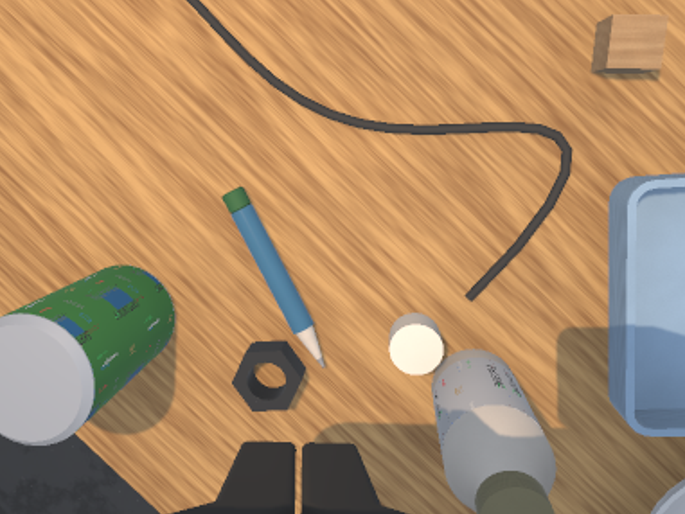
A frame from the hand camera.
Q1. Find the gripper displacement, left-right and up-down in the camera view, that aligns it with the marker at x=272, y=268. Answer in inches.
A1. 0.7 inches to the left, 0.3 inches up

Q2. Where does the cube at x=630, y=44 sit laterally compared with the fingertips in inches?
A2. 6.5 inches to the right

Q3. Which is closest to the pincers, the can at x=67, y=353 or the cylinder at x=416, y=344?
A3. the can

